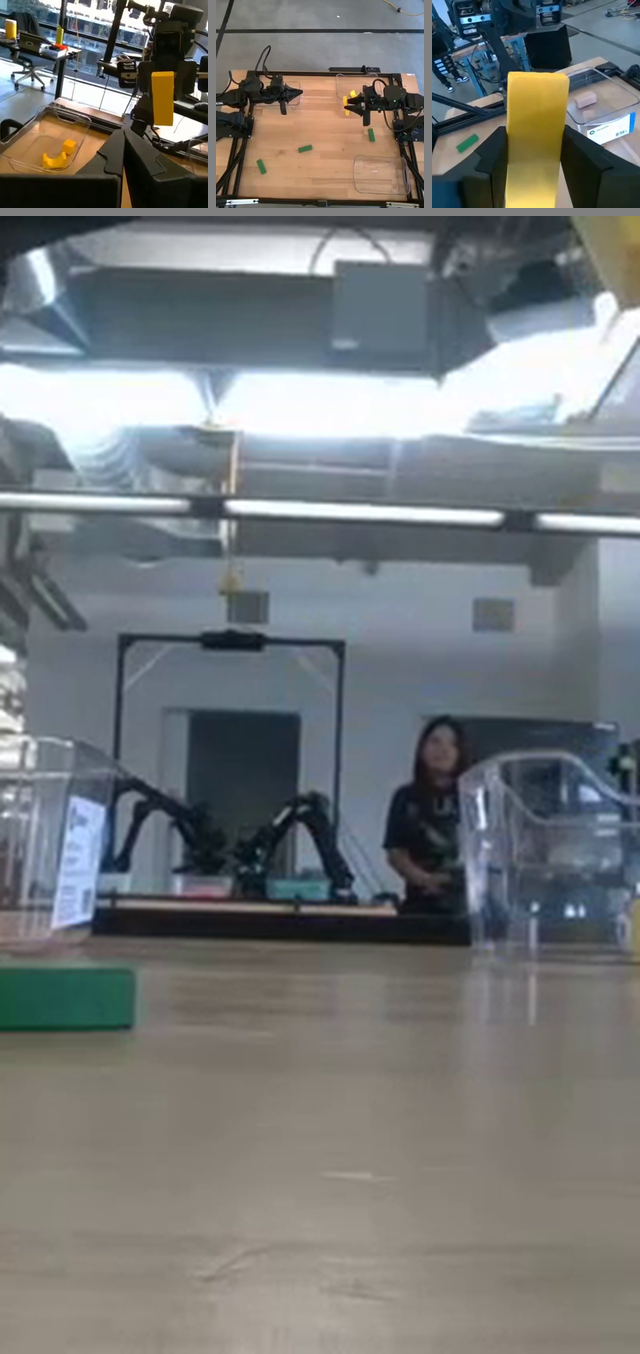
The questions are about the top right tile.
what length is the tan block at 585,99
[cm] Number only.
6.8
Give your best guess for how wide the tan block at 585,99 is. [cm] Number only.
4.3
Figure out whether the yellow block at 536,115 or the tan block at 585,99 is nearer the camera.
yellow block
